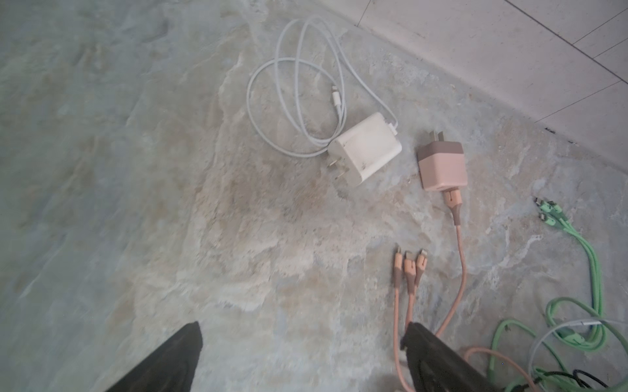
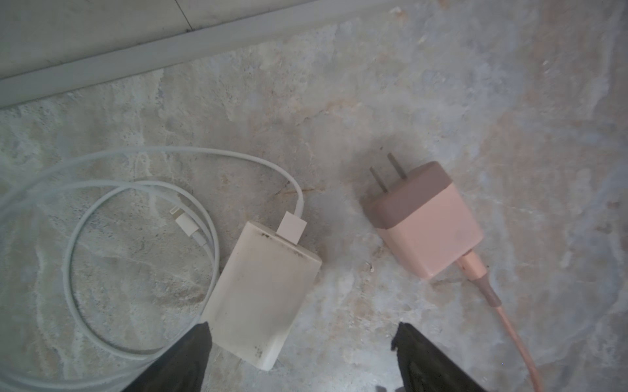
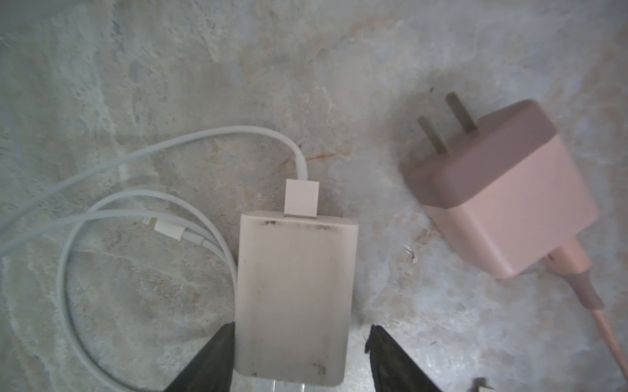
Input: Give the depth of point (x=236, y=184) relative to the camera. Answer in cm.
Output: ~10.7 centimetres
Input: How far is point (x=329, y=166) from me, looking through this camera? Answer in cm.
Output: ~10.3 centimetres
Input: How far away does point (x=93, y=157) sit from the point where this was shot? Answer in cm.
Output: ~11.1 centimetres
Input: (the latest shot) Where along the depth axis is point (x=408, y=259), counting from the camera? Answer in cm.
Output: ~10.4 centimetres
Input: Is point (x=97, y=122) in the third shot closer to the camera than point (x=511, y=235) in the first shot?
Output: Yep
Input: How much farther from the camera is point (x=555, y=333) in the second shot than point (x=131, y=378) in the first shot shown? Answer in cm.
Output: 7.2 centimetres
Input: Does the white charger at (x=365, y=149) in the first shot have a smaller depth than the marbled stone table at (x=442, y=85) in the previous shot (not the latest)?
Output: Nope
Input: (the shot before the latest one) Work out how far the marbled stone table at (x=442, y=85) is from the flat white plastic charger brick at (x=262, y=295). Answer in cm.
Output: ~16.6 centimetres
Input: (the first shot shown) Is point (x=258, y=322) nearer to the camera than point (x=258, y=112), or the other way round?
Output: Point (x=258, y=322)
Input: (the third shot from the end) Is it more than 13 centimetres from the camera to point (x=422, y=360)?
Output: Nope
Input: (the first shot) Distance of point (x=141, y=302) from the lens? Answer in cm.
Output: ~15.9 centimetres
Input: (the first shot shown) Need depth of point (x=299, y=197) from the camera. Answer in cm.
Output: ~20.7 centimetres
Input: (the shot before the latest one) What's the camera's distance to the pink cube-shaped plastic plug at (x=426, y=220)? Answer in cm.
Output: ~11.4 centimetres
